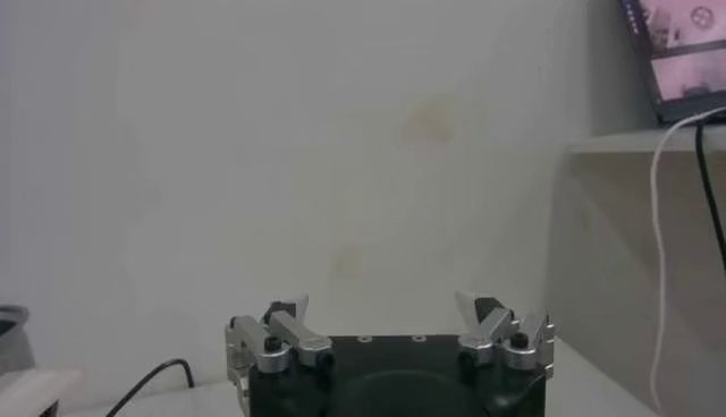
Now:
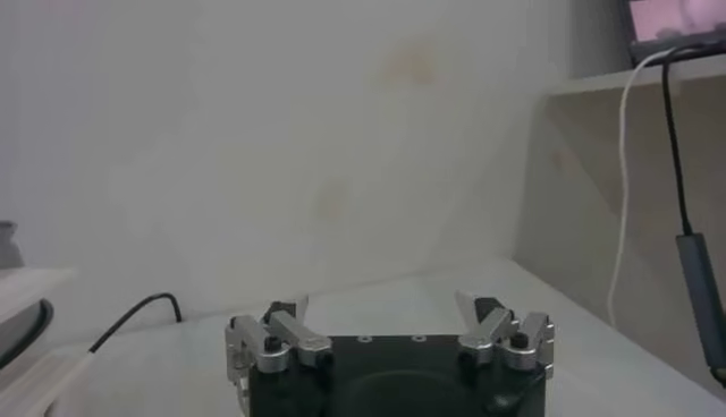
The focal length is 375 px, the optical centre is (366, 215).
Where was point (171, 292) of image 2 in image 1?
[184, 359]
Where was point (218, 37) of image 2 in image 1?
[239, 106]
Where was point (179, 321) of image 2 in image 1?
[191, 386]
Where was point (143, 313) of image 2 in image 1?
[156, 379]
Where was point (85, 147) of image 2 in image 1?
[109, 213]
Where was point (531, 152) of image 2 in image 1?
[556, 211]
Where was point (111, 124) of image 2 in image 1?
[135, 190]
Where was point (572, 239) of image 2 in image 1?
[604, 301]
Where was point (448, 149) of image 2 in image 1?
[469, 209]
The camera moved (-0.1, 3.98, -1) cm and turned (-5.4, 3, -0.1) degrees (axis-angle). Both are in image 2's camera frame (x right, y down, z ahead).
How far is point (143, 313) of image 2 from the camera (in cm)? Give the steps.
Match in image 1: (156, 379)
Lens distortion: small
Corrected for the turn = (156, 379) rotated by (5.4, -3, 0.1) degrees = (137, 342)
Disparity in y = 342 - 313 = 29 px
Pixels from centre = 342 - 215 = 127 px
Depth = (focal length × move down - pixels from centre × move ahead) / disparity = (375 × 3.98 - 127 × (-1)) / 29 = (1492.5 - (-127)) / 29 = 1619.5 / 29 = 55.8 cm
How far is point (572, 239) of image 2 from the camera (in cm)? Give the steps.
Match in image 1: (604, 301)
Lens distortion: small
Corrected for the turn = (604, 301) rotated by (5.4, -3, 0.1) degrees = (574, 263)
Disparity in y = 263 - 239 = 24 px
Pixels from centre = 263 - 215 = 48 px
Depth = (focal length × move down - pixels from centre × move ahead) / disparity = (375 × 3.98 - 48 × (-1)) / 24 = (1492.5 - (-48)) / 24 = 1540.5 / 24 = 64.2 cm
